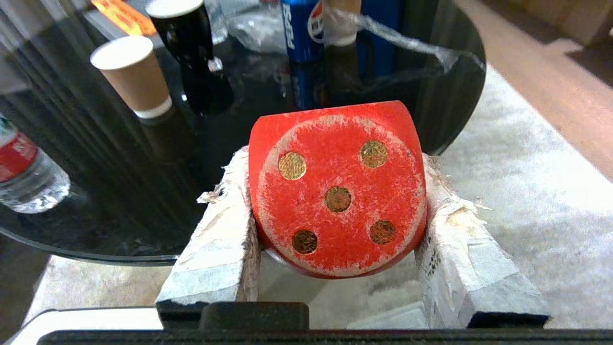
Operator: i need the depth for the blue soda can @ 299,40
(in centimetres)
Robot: About 50.1 centimetres.
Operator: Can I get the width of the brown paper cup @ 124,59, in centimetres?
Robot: Maybe 7.2 centimetres.
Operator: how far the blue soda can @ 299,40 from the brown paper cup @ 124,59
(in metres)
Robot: roughly 0.256 metres
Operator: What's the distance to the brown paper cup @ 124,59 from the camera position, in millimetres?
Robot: Close to 407 millimetres.
